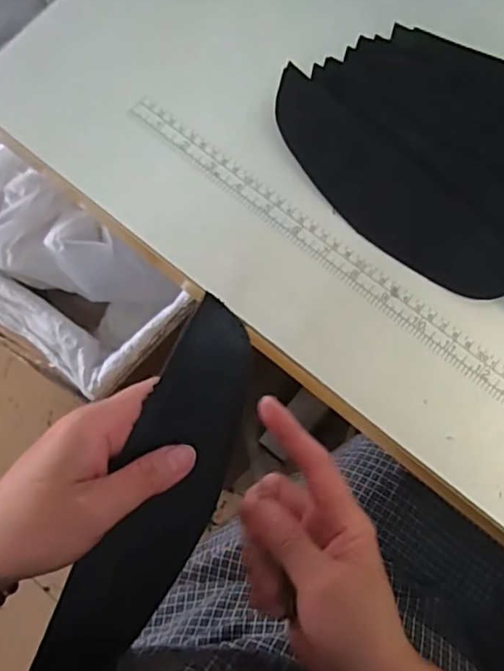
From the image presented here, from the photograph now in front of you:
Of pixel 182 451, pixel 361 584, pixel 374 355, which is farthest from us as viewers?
pixel 374 355

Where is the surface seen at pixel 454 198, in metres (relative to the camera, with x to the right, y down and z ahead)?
(0.128, -0.085, 0.356)

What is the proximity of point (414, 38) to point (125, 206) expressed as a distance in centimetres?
22.6

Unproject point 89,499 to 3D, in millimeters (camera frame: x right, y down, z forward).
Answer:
(-74, 77, 270)

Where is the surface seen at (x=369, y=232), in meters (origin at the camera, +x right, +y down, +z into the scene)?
(0.079, -0.067, 0.381)

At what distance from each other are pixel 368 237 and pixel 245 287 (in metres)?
0.088

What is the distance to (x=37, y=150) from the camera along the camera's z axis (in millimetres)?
424

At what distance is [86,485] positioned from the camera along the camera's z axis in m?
0.275

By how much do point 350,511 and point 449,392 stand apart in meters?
0.104

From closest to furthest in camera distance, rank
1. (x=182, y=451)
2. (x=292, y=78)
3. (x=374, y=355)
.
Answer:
(x=182, y=451)
(x=374, y=355)
(x=292, y=78)

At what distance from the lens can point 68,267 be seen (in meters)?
0.690

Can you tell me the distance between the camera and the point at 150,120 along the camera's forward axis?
17.00 inches

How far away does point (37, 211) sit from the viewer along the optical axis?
27.97 inches

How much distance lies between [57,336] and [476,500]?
50.1cm

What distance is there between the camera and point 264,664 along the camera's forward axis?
12.08 inches

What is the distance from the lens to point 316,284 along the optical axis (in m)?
0.381

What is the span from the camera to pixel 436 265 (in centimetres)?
36.6

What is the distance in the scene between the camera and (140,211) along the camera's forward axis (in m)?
0.407

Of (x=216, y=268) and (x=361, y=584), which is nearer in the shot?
(x=361, y=584)

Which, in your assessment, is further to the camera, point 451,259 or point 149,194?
point 149,194

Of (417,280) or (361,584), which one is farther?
(417,280)

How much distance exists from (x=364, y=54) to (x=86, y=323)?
1.792 ft

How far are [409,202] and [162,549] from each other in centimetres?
25.6
